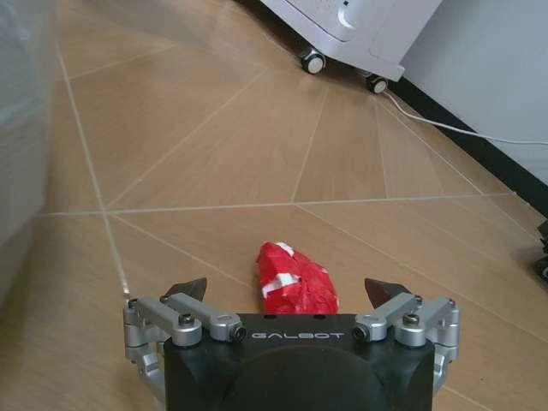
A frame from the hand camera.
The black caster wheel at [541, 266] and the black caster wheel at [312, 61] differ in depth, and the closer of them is the black caster wheel at [541, 266].
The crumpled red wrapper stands 4 cm high.
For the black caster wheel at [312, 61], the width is 7 cm.
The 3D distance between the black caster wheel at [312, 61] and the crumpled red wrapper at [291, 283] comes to 71 cm.
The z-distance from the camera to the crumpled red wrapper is 25 cm.
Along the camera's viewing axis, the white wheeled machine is 83 cm out.
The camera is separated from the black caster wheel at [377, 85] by 101 cm.
